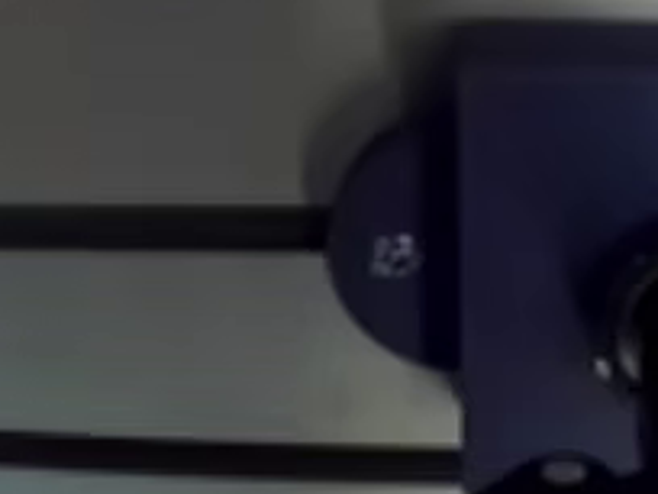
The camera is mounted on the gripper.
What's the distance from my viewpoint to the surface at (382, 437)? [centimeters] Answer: 23.0 cm
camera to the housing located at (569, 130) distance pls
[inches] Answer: 6.8 in
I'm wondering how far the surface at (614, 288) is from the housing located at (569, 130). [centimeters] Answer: 2.5 cm
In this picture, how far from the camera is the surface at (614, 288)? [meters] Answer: 0.178 m
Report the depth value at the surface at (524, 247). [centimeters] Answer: 18.1 cm
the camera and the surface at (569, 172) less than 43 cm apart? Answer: yes
